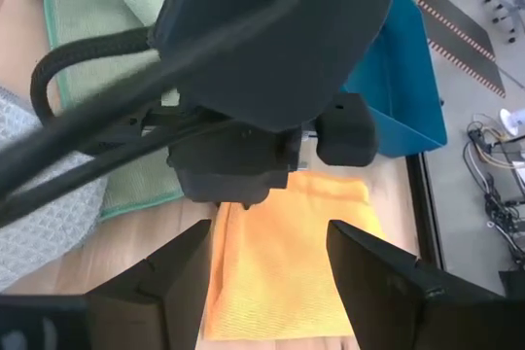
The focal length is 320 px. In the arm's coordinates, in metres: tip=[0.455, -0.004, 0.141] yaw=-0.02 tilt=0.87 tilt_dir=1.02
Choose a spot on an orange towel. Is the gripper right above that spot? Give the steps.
Orange towel: at (288, 254)
Where the gripper would land: (150, 264)
Offset right in the picture ~ 0.121 m
Offset up in the picture ~ 0.014 m
Picture right, in the arm's axes = (cos(yaw), sin(yaw)) = (cos(-0.02), sin(-0.02)) = (1.000, -0.020)
Picture up, in the arm's axes = (-sin(yaw), cos(yaw)) = (0.020, 1.000)
Move = offset right * picture right + offset up * picture up = 0.121 * (1.000, -0.020) + 0.014 * (0.020, 1.000) = (0.121, 0.012) m
Target = tip + move = (0.455, -0.004) + (0.121, 0.012) = (0.576, 0.008) m
Distance to move = sqrt(0.121**2 + 0.012**2) = 0.122 m
Lined up (within 0.02 m)? 0.122 >= 0.02, so no
